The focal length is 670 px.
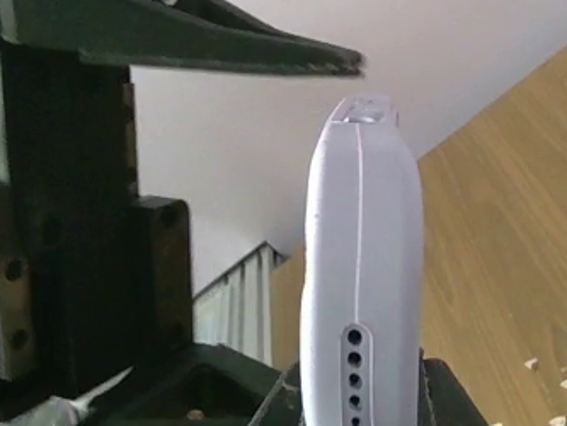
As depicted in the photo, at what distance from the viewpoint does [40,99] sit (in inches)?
6.70

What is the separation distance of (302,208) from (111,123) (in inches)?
26.47

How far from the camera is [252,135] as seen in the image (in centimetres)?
80.9

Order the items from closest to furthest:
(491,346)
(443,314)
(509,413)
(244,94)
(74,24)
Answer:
(74,24), (509,413), (491,346), (443,314), (244,94)

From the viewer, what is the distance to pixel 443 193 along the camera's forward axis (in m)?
0.682

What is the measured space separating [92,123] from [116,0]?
0.156 ft

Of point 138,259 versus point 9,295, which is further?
point 138,259

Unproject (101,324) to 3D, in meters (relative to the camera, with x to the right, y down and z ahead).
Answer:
(-0.052, 0.032, 0.202)

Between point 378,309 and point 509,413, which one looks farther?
point 509,413

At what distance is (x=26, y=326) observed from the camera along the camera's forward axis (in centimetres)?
19.2

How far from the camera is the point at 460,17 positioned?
2.417ft

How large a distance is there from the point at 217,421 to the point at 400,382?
0.120m

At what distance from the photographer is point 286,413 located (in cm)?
7.7

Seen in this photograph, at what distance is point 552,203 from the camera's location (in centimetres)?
55.1

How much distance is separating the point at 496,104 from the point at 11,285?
2.078 feet

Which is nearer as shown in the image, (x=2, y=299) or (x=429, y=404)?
(x=429, y=404)

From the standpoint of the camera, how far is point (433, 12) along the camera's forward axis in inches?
28.87

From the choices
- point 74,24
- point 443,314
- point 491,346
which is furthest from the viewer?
point 443,314

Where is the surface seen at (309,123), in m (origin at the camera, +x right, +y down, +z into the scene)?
(0.032, -0.108, 0.801)

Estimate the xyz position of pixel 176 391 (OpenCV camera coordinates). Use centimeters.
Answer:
(-3.1, 5.2, 20.4)

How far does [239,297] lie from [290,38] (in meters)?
0.714

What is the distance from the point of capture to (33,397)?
19.2 centimetres
